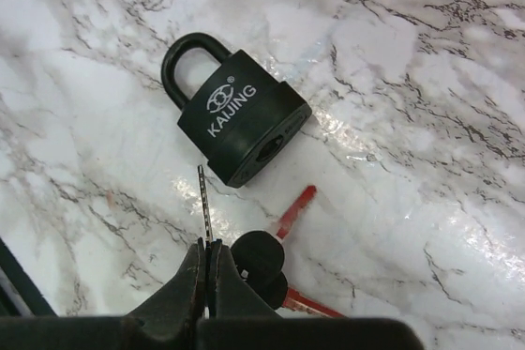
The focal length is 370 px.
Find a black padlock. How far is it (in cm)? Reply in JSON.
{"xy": [242, 115], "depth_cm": 18.0}
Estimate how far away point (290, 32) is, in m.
0.20
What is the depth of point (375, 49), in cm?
18.4
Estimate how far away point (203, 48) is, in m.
0.21
